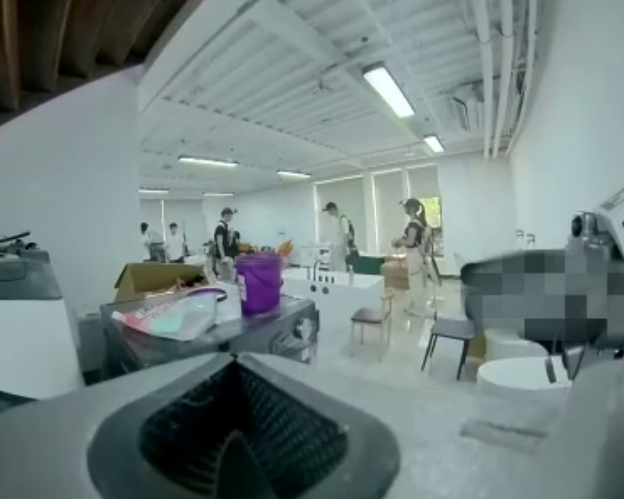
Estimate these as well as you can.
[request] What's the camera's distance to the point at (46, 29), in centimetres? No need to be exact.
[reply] 47 cm or so.
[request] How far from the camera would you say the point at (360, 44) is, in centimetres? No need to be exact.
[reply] I'd estimate 185 cm.
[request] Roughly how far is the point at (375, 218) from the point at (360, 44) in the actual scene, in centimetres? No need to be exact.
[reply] ~371 cm
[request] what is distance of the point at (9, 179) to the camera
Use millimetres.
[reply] Roughly 753 mm from the viewpoint.
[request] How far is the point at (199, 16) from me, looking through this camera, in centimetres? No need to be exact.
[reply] Around 102 cm.
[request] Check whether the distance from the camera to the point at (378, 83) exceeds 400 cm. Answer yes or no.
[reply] No.
